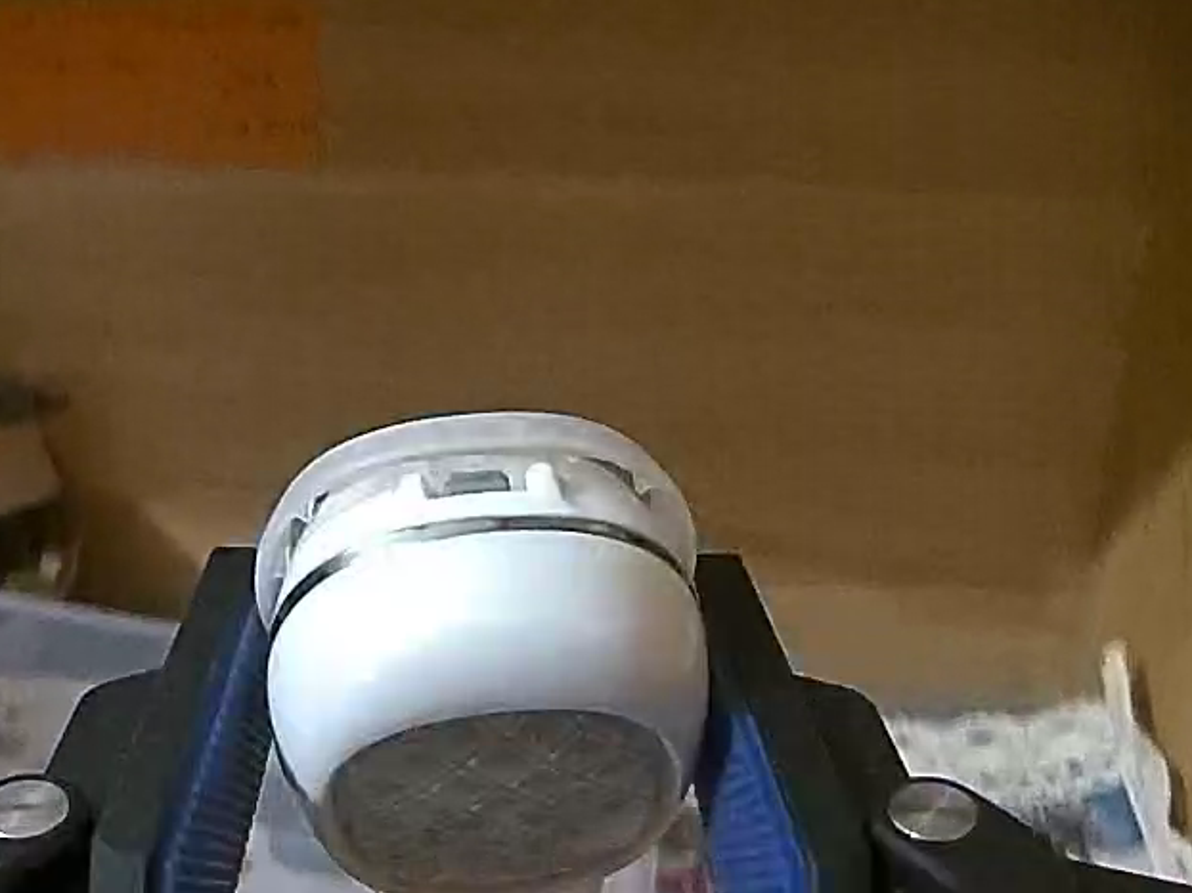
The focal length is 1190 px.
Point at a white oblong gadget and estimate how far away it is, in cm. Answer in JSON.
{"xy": [481, 607], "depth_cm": 9.1}
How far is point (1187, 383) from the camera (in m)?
0.357
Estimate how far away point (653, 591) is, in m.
0.095
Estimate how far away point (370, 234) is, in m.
0.433
